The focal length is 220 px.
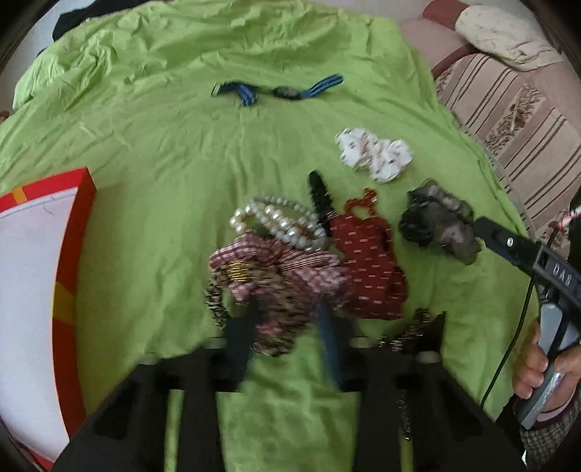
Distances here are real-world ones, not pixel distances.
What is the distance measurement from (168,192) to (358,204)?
0.182 metres

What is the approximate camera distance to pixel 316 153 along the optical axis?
9.58 inches

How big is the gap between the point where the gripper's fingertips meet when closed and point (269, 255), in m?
0.034

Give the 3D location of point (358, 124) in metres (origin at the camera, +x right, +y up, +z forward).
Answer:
(0.108, 0.184, 0.301)

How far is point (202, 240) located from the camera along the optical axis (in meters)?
0.158

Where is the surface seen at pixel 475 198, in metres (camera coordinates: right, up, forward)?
(0.326, 0.078, 0.284)

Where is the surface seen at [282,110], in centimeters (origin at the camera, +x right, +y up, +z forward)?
(-0.9, 18.9, 28.0)

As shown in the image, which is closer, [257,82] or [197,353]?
[197,353]

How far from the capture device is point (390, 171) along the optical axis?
220mm

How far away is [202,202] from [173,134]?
112 millimetres

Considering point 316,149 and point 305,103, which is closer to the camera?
point 316,149

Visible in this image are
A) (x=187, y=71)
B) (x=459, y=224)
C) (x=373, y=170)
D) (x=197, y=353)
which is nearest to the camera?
(x=197, y=353)

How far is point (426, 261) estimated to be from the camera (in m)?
0.194

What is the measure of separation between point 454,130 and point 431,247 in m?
0.424

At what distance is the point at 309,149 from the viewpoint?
0.245 m

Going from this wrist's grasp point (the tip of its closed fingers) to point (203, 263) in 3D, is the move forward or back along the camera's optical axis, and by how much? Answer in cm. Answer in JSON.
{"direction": "forward", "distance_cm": 2.0}

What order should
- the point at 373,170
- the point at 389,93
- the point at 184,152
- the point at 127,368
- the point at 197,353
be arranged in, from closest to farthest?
1. the point at 197,353
2. the point at 127,368
3. the point at 184,152
4. the point at 373,170
5. the point at 389,93

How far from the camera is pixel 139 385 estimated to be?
5.3 cm

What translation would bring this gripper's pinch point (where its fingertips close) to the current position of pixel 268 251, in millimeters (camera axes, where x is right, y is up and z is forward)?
(-14, 29, 18)

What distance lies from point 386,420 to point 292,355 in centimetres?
9.6

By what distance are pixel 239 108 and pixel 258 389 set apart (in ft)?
1.018

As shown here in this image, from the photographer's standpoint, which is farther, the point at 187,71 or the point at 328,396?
the point at 187,71

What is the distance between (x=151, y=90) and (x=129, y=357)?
0.368 m

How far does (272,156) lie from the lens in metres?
0.223

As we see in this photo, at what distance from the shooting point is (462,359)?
14.4cm

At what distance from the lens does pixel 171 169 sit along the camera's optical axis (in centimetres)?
18.4

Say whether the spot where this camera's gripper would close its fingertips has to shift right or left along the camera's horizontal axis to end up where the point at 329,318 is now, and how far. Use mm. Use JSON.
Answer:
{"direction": "right", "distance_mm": 20}
